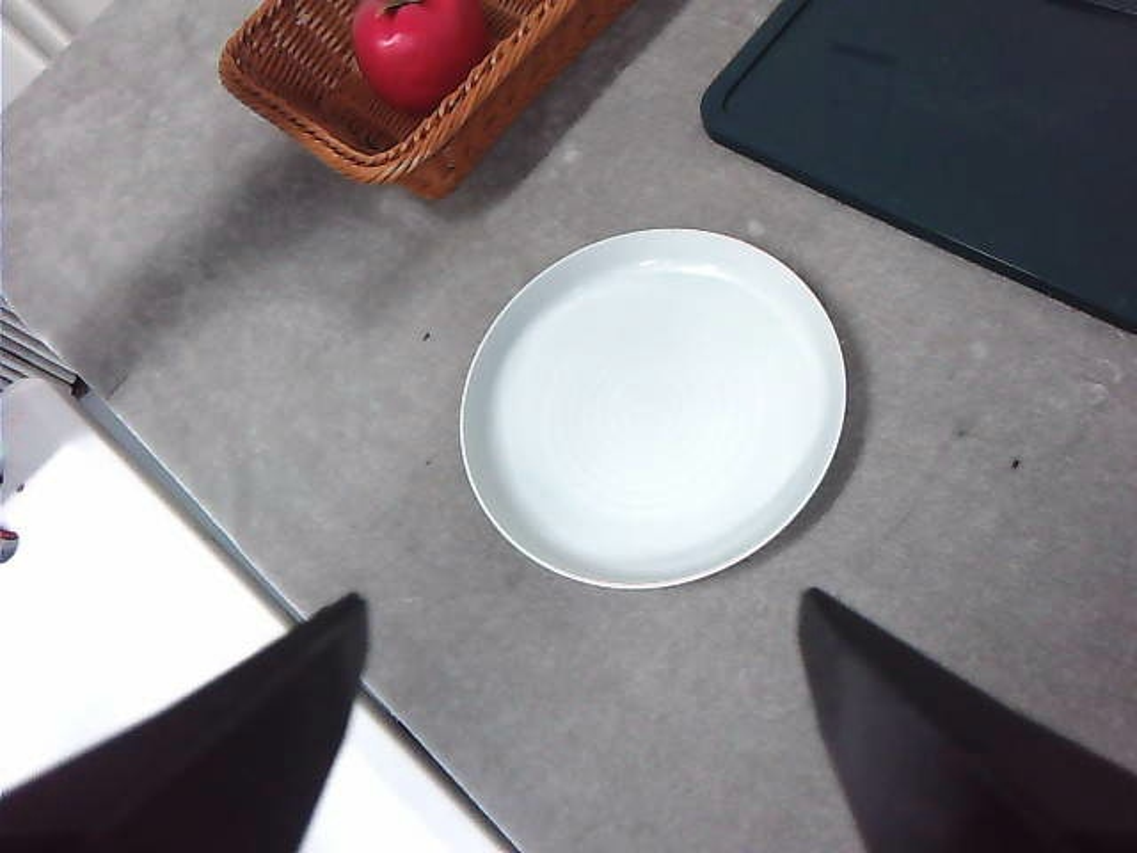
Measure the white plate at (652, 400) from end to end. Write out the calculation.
Actual size ≈ 18.5 cm
Endpoints: (477, 496), (828, 321)
Size in the image = √((828 - 477)² + (496 - 321)²) = 392 px
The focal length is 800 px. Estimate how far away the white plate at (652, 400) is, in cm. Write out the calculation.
Distance from the camera = focal length × actual size / size in the image = 800 × 18.5 / 392 = 37.8 cm
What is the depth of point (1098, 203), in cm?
36.5
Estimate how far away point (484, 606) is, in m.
0.381
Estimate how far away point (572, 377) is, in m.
0.410
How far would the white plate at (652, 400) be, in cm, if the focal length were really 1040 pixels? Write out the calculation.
Distance from the camera = focal length × actual size / size in the image = 1040 × 18.5 / 392 = 49.1 cm
